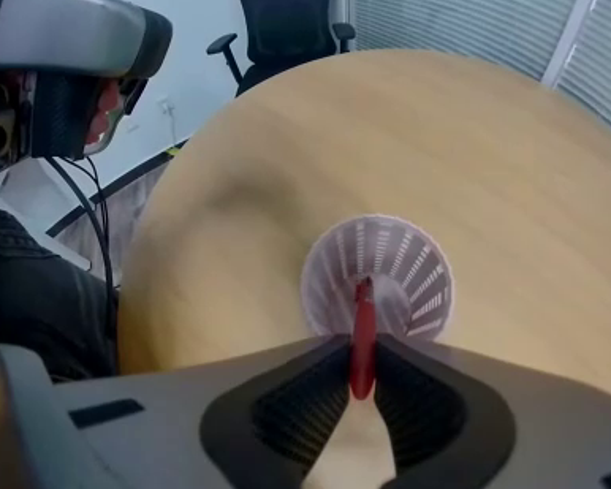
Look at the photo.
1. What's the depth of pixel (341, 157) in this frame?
~295 millimeters.
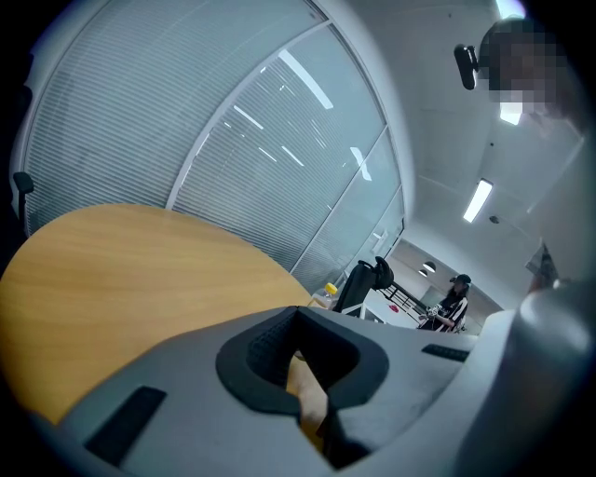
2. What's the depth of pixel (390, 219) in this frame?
~2228 millimeters.
